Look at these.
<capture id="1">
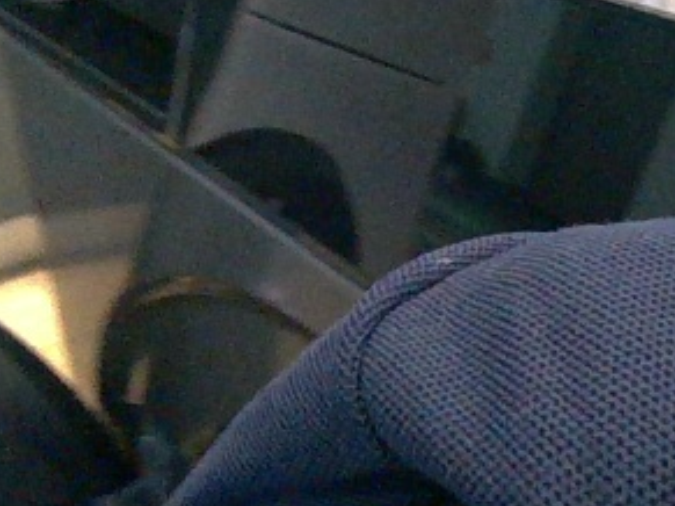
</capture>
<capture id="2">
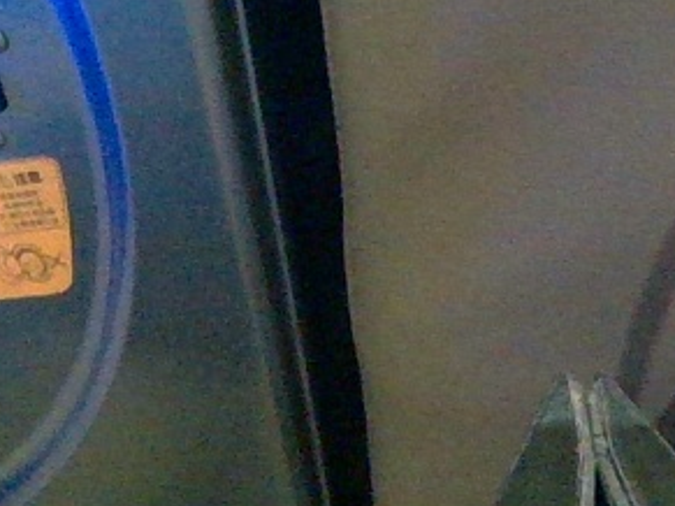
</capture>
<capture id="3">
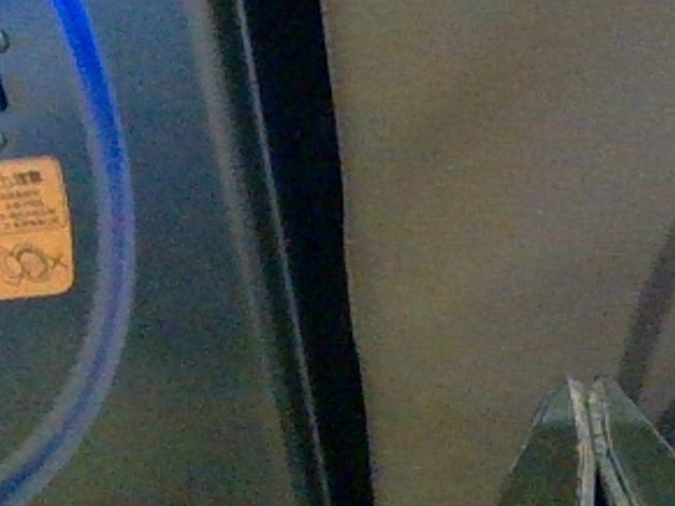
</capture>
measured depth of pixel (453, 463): 0.440 m
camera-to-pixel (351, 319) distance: 0.424 m
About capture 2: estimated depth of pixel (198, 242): 0.363 m
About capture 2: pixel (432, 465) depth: 0.444 m
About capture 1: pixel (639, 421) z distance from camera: 0.068 m
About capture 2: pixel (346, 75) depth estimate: 0.338 m
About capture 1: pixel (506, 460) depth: 0.071 m
